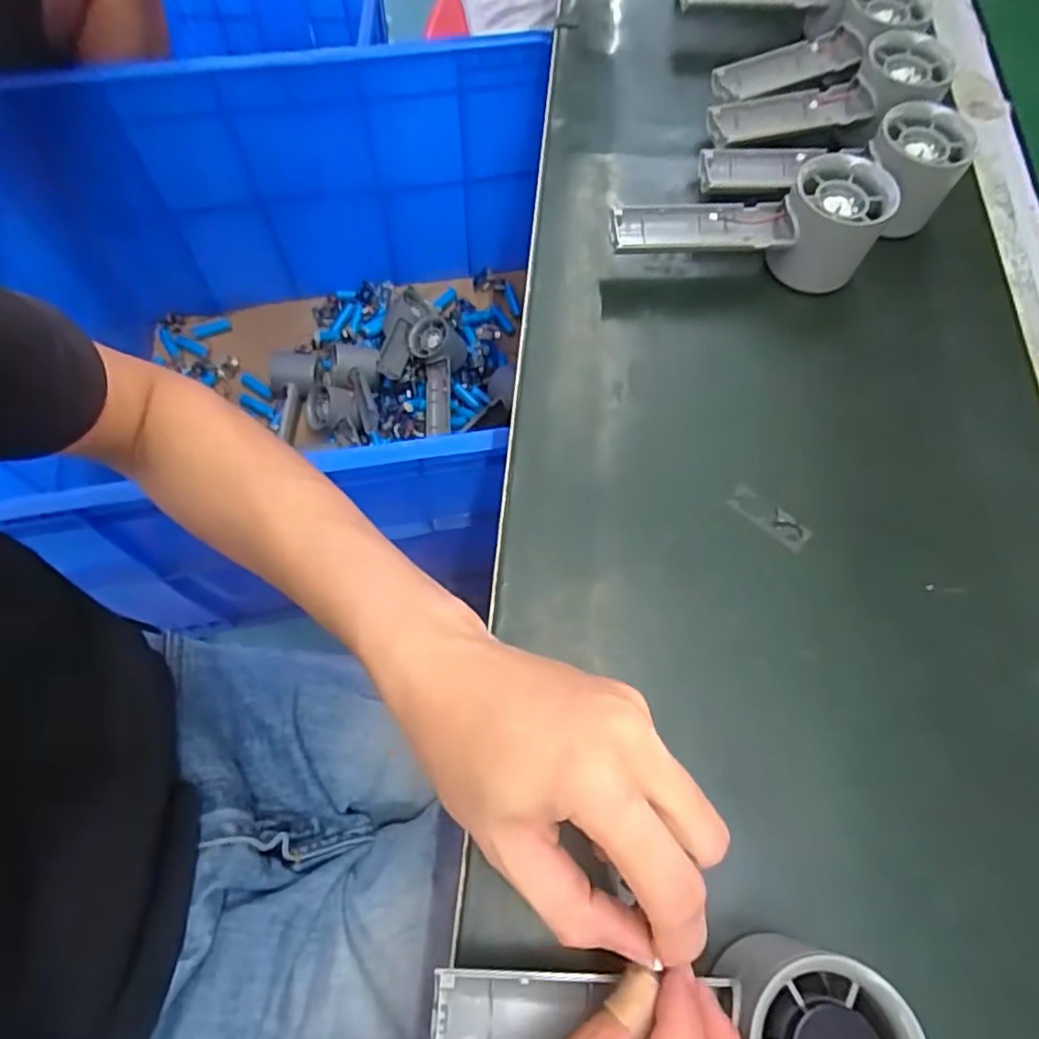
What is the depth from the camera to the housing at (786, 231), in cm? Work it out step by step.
Edge pixels: (613, 251), (894, 180)
Real size across the line of sight ≈ 18.0 cm
Size in the image = √((894 - 613)² + (251 - 180)²) = 290 px
Focal length ≈ 650 px
Depth = focal length · real size / size in the image = 650 · 18.0 / 290 = 40.3 cm
